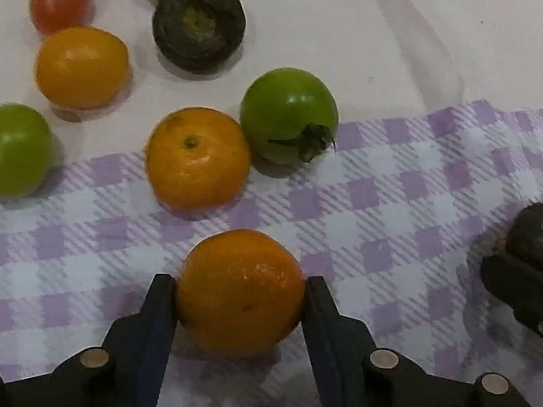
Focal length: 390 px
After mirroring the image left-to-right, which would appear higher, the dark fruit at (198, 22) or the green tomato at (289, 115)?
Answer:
The dark fruit
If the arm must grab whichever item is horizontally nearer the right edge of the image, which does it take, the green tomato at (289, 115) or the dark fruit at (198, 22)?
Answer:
The green tomato
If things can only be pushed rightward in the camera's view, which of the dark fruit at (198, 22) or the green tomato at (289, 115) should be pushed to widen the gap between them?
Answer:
The green tomato
